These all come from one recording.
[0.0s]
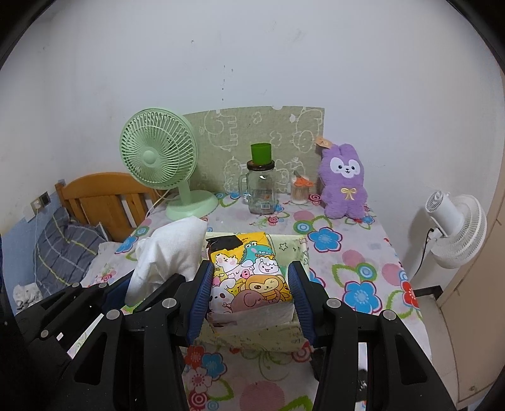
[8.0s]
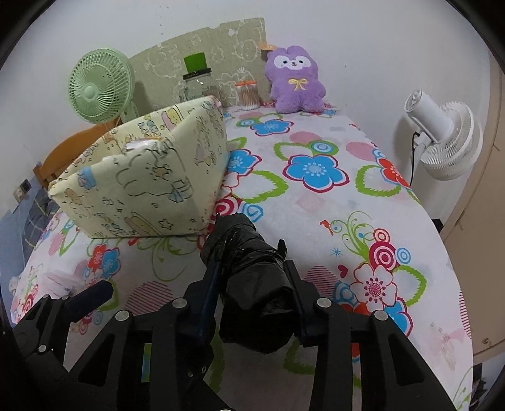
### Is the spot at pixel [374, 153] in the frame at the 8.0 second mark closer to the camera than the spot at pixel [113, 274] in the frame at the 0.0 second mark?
yes

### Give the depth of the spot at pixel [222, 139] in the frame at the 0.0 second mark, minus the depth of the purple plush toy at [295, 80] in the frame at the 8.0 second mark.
22.2 cm

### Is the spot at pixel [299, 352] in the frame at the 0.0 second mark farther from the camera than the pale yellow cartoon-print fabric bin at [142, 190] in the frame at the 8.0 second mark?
yes

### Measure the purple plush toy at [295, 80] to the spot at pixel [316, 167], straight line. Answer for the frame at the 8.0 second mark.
28.3 cm

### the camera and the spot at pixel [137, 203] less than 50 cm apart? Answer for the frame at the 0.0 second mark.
no

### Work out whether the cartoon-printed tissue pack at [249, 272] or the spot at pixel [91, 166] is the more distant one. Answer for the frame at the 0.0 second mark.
the spot at pixel [91, 166]

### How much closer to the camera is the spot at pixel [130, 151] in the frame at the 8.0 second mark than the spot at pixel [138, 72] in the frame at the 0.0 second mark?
34.4 cm

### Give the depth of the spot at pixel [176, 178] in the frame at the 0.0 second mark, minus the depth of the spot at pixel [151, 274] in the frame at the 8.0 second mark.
29.0 cm

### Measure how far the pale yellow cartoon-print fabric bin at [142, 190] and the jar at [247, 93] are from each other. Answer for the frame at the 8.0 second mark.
42.9 cm

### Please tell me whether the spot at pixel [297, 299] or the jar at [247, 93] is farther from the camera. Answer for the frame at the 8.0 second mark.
the jar at [247, 93]

